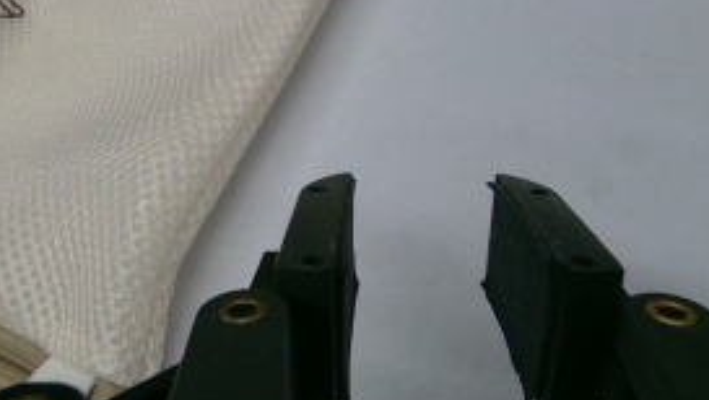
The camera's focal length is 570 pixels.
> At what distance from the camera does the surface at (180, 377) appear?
around 6.3 cm
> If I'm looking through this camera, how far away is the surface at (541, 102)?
around 18.9 cm
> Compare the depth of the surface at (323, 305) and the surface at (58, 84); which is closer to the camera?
the surface at (323, 305)
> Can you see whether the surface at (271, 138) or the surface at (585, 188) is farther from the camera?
the surface at (271, 138)
